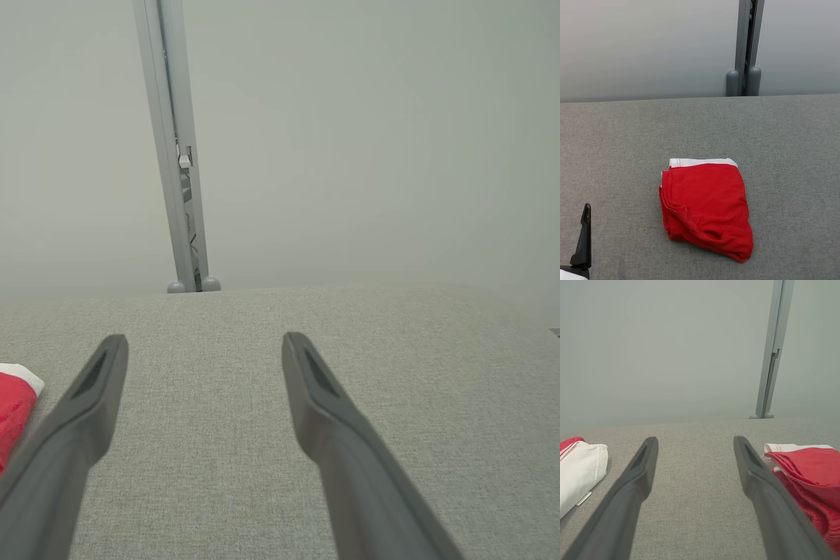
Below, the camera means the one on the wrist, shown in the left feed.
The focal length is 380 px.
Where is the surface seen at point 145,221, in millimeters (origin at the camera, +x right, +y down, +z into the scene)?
(-265, -116, 729)

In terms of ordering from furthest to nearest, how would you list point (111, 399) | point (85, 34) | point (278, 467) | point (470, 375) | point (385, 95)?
point (385, 95)
point (85, 34)
point (470, 375)
point (278, 467)
point (111, 399)

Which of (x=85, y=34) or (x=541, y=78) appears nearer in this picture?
(x=85, y=34)

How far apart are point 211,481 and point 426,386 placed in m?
0.195

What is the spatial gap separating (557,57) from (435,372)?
0.621 metres

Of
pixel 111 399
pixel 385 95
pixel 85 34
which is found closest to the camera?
pixel 111 399

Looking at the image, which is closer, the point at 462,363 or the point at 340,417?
the point at 340,417

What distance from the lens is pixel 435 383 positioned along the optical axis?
34.3cm

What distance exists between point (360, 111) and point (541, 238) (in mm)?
440

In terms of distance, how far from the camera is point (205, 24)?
613 millimetres

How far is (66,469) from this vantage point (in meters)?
0.061

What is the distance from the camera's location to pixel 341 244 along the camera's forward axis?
0.807 m

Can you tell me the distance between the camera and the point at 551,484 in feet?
0.863

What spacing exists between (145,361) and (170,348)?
30mm

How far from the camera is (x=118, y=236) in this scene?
0.733 meters

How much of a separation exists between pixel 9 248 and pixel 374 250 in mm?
745

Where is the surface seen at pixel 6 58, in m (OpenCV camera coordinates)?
(-0.445, -0.371, 0.573)

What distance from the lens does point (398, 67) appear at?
677 mm

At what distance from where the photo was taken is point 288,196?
75.1 centimetres

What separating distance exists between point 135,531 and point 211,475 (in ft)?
0.190

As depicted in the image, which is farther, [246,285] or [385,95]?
[246,285]

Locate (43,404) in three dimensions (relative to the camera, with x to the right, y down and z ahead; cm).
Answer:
(-19.9, 10.5, 28.5)

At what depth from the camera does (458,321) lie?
0.442 metres
